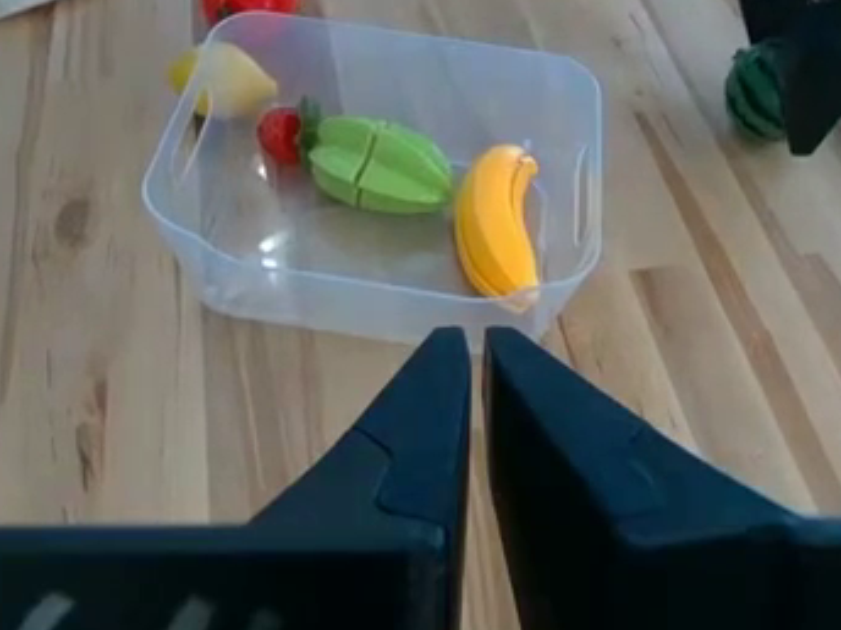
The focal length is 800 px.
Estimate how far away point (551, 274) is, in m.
0.424
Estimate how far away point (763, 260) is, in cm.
44.5
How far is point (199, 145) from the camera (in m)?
0.447
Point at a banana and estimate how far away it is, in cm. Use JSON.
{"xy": [492, 218], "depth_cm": 40.1}
